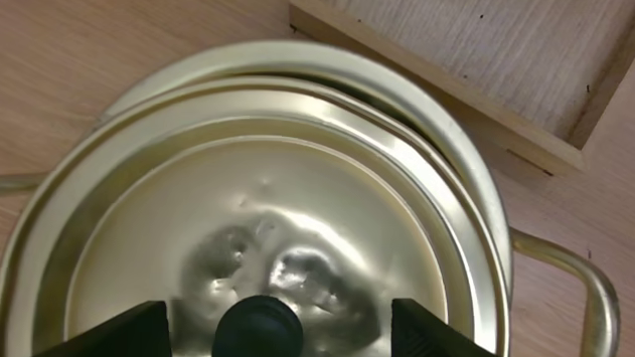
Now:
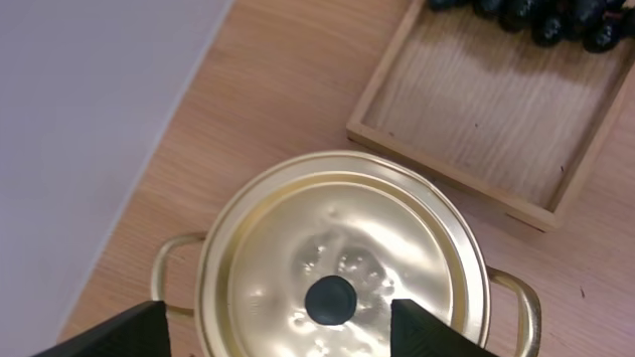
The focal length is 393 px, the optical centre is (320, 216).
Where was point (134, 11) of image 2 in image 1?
out of view
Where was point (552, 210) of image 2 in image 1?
[580, 147]
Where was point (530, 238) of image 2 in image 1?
[535, 183]
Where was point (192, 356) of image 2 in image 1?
out of view
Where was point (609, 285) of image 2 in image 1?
[619, 242]
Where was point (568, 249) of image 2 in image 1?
[578, 198]
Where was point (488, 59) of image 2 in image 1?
out of view
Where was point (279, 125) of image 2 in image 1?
out of view
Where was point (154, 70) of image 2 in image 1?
out of view
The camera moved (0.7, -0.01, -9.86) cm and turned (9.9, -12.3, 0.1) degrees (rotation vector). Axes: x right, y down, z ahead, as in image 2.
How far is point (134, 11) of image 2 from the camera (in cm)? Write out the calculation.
In image 1: out of view, so can't triangulate
Depth ≈ 25.2 cm
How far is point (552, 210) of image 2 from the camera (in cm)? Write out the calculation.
In image 1: (580, 147)
Lens distortion: small
With the camera's turn undone = (580, 147) rotated by (-9.9, 12.3, -0.1) degrees = (717, 209)
Disparity in x = 717 − 552 = 165 px
Pixels from centre = 717 − 320 = 397 px
Depth = (focal length × move right − pixels from centre × move ahead) ÷ disparity = (393 × 0.7 − 397 × (-9.86)) ÷ 165 = (275.1 − (-3914.42)) ÷ 165 = 4189.52 ÷ 165 = 25.4 cm
